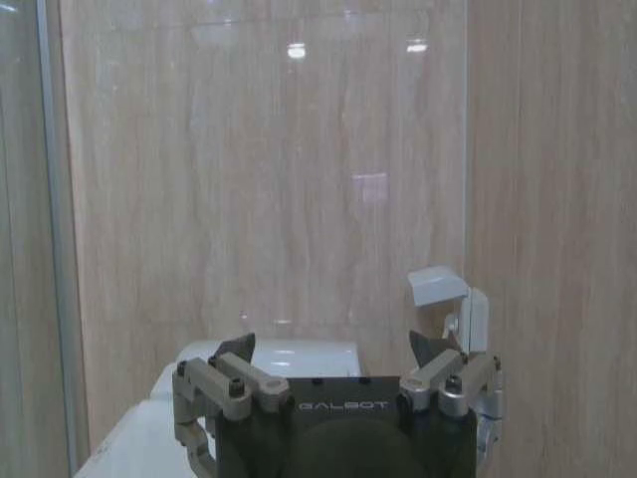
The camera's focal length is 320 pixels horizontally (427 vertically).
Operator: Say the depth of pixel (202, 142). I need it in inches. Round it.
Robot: 33 inches.
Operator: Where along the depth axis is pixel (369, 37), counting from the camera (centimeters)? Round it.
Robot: 81 centimeters.
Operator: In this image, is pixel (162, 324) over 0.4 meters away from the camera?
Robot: Yes.
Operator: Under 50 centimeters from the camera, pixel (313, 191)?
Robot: No.
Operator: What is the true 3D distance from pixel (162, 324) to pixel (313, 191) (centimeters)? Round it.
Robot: 50 centimeters.
